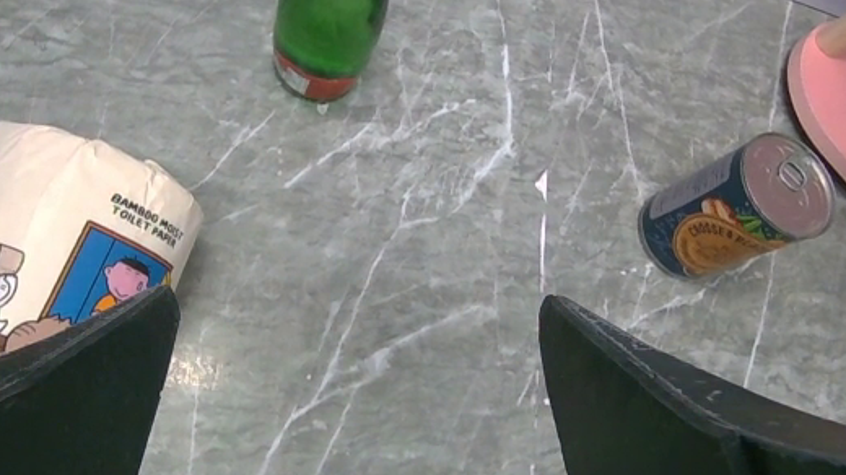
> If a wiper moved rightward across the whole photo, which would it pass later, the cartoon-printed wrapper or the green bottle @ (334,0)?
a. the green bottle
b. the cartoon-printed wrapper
a. the green bottle
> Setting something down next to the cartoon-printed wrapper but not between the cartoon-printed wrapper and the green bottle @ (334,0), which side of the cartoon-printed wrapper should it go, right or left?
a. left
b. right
a. left
